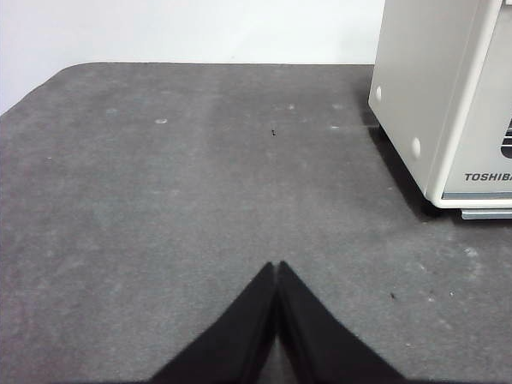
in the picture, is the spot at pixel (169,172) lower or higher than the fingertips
higher
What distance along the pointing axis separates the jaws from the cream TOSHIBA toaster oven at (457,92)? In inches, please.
6.4 in
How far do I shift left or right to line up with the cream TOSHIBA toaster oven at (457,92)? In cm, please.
12.1 cm to the right
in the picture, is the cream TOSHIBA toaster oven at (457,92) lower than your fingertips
no
